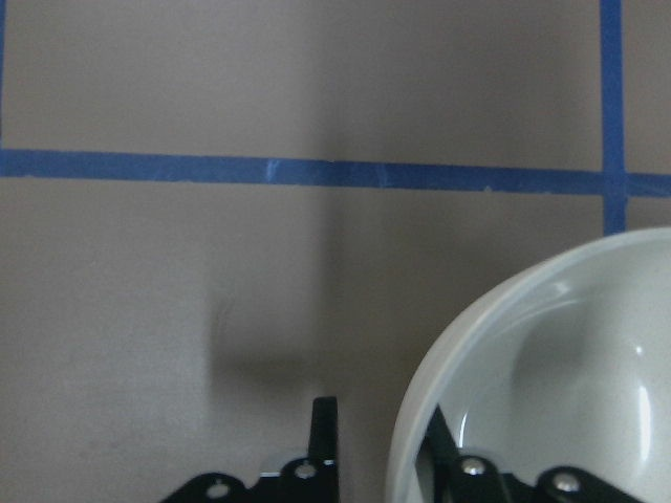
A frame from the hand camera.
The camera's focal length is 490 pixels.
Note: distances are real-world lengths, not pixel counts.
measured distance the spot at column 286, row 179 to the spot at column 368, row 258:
4.3 cm.
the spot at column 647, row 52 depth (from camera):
20.5 cm.
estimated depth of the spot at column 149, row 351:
17.6 cm.
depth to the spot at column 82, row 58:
17.7 cm.
